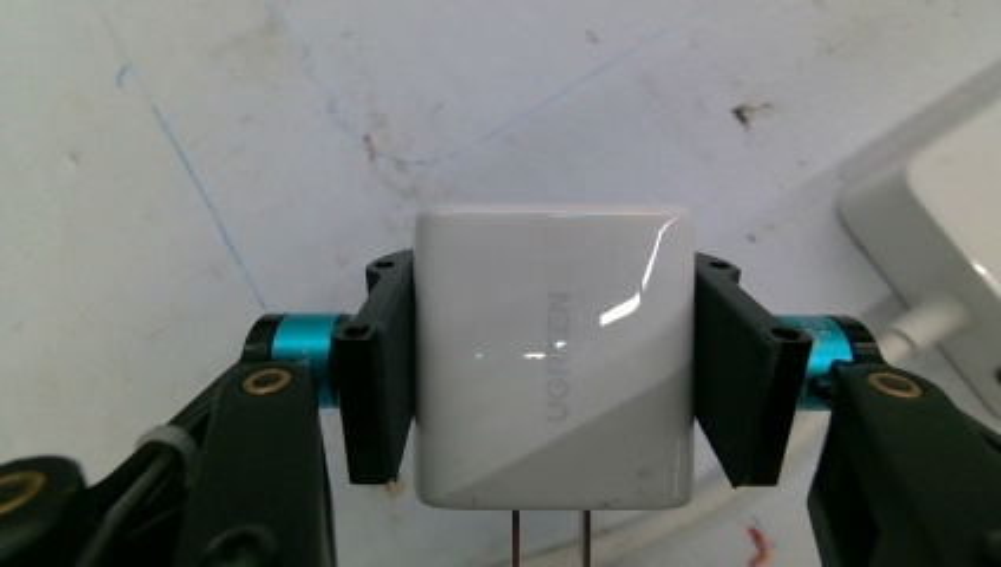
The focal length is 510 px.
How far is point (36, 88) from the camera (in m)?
0.182
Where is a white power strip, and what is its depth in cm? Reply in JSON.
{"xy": [921, 211], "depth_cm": 13.7}
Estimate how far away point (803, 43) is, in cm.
17.7
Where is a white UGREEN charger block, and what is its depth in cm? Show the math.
Pixel: (553, 284)
Endpoints: (554, 206), (554, 509)
Apparent span = 509 - 206 = 303 px
Real span ≈ 5.5 cm
Depth = focal length × real span / apparent span = 510 × 5.5 / 303 = 9.3 cm
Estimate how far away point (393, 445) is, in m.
0.082
